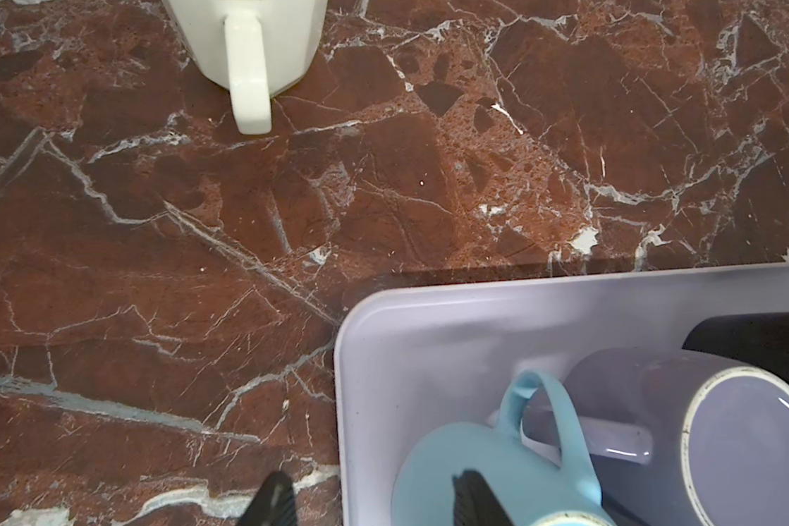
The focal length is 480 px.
After a top-bottom mirror of this image, would the handle at <247, 76> sit in the left or right half? left
Should a centred tool travel away from or towards the left side of the frame to grab the handle at <247, 76>? towards
